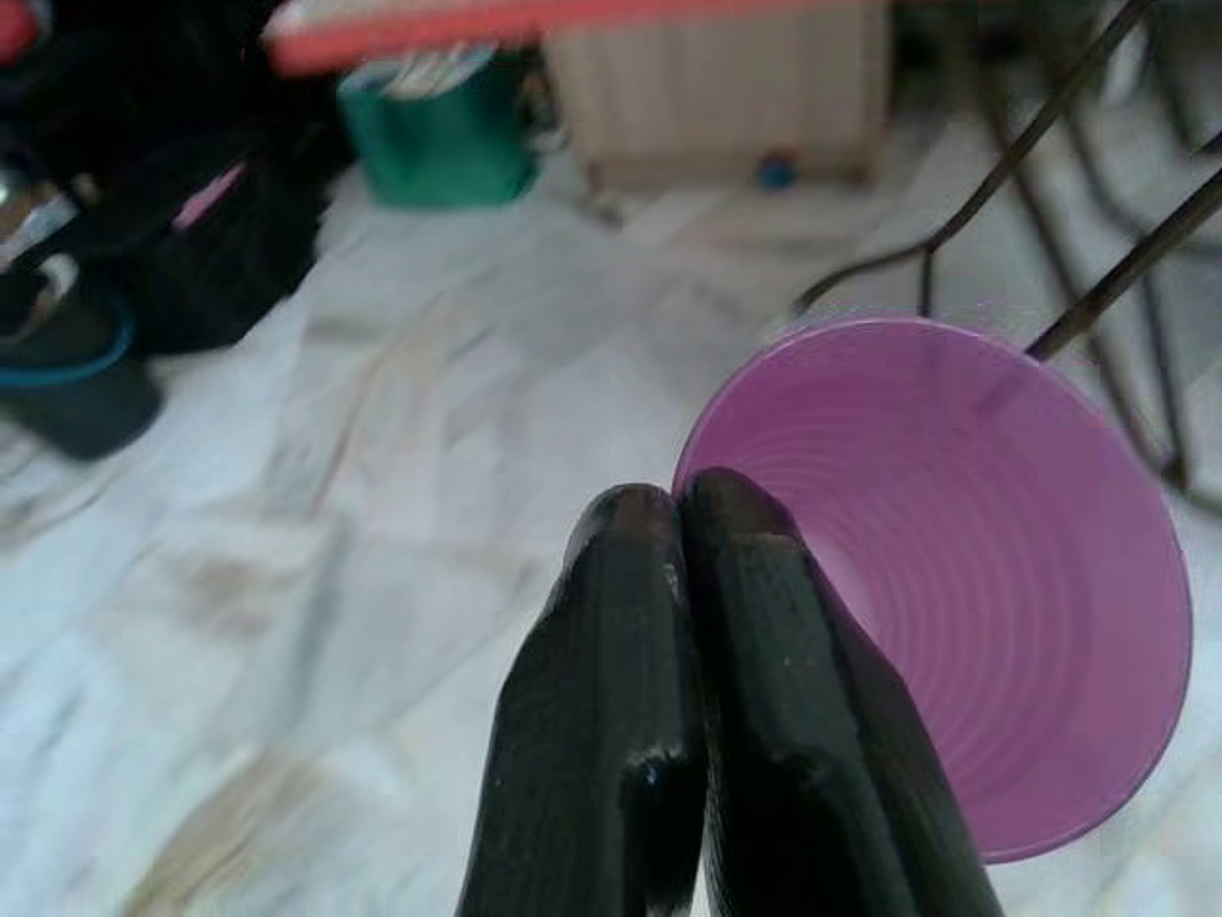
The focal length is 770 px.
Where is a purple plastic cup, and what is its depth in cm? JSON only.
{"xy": [978, 514], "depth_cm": 14.0}
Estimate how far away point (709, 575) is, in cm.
7.2
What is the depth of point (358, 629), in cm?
103.9
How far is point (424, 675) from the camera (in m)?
0.972
